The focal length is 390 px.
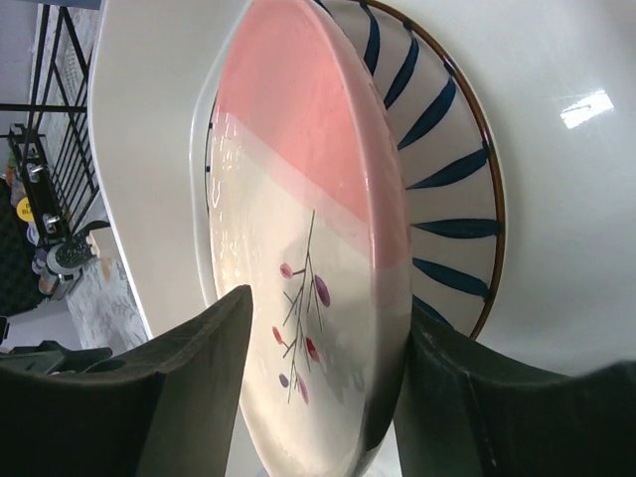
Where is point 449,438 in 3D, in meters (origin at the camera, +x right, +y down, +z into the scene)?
(0.024, 0.035, 0.070)

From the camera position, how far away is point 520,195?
145mm

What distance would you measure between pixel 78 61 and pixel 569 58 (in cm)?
52.9

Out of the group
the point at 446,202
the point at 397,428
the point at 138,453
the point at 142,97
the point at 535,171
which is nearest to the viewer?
the point at 138,453

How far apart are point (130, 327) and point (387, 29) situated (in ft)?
1.738

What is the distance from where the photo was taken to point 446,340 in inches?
3.53

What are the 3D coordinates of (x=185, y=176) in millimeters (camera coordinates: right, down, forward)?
(-97, -49, 285)

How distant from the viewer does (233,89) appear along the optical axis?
19.6 cm

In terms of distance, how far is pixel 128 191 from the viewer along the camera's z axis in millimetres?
261

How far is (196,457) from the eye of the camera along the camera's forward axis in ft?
0.272

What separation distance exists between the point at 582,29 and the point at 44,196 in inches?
30.98

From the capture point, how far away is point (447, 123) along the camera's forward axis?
0.158 m

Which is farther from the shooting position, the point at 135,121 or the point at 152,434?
the point at 135,121

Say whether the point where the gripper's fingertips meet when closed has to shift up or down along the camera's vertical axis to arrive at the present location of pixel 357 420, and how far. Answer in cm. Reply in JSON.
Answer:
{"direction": "down", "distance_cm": 3.2}

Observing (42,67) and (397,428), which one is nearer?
(397,428)

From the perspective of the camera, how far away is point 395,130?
0.578ft

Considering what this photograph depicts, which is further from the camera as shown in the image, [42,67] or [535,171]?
[42,67]

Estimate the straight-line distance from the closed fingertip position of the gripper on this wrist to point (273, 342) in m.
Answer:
0.044

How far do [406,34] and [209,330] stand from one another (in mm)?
142

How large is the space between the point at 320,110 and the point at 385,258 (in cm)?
5.7

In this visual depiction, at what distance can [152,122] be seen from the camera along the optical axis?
0.859 ft

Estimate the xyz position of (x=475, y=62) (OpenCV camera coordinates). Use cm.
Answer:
(5.9, -6.8, 14.5)

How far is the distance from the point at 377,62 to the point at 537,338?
135 millimetres

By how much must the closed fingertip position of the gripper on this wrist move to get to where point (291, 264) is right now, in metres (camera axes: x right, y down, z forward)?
(-0.009, -0.011, 0.005)

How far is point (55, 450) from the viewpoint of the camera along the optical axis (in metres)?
0.044

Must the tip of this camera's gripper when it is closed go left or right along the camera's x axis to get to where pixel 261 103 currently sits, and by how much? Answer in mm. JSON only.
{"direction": "left", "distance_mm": 23}

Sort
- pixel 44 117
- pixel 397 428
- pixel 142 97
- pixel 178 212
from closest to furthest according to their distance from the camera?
1. pixel 397 428
2. pixel 142 97
3. pixel 178 212
4. pixel 44 117
